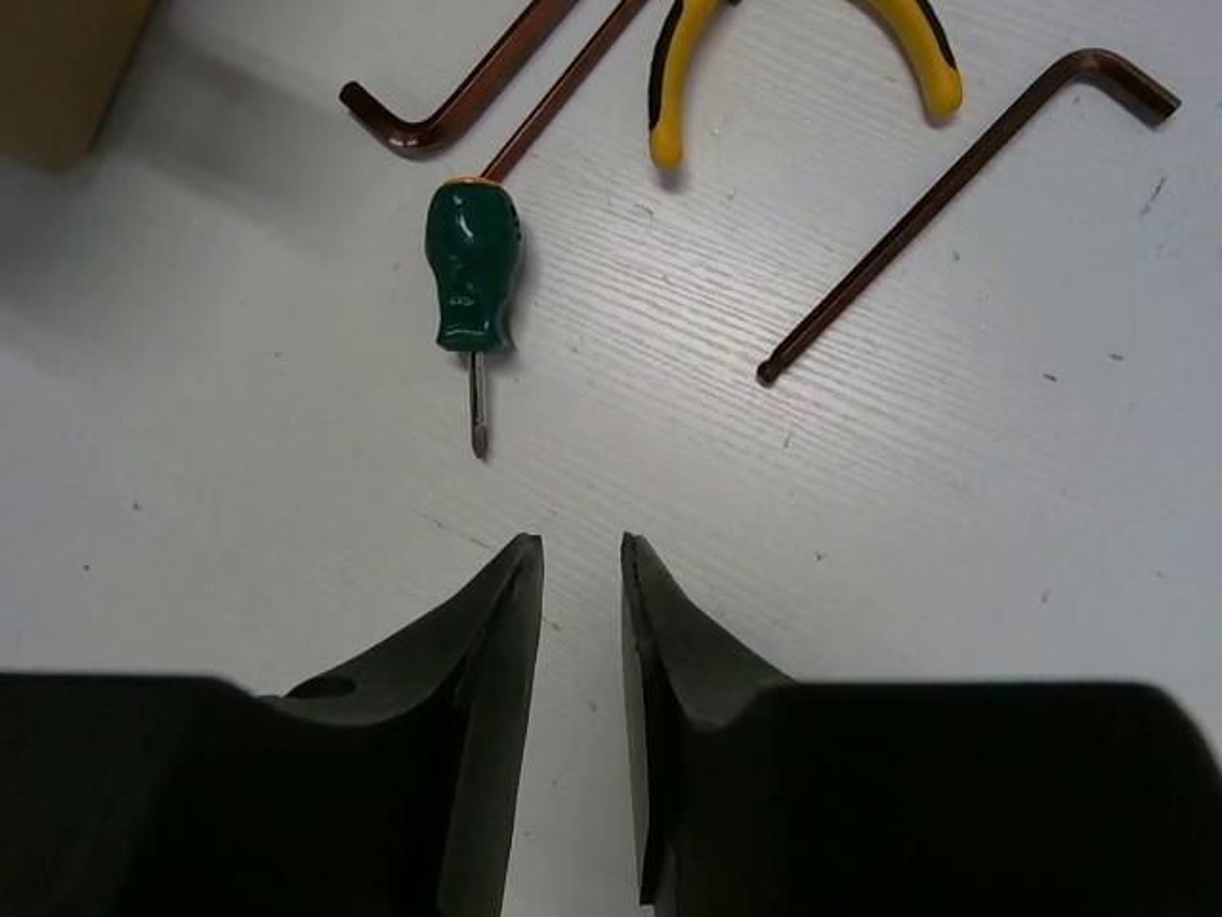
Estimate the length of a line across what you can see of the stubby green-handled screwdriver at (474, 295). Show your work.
True span ≈ 9.6 cm
Endpoints: (474, 178), (474, 451)
Span in pixels = 451 - 178 = 273 px
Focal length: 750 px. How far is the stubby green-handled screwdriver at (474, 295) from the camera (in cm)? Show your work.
Distance = focal length · true span / span in pixels = 750 · 9.6 / 273 = 26.4 cm
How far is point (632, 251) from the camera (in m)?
0.278
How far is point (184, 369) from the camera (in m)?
0.306
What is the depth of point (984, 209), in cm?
25.8
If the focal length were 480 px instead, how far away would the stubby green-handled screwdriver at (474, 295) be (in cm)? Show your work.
Distance = focal length · true span / span in pixels = 480 · 9.6 / 273 = 16.9 cm
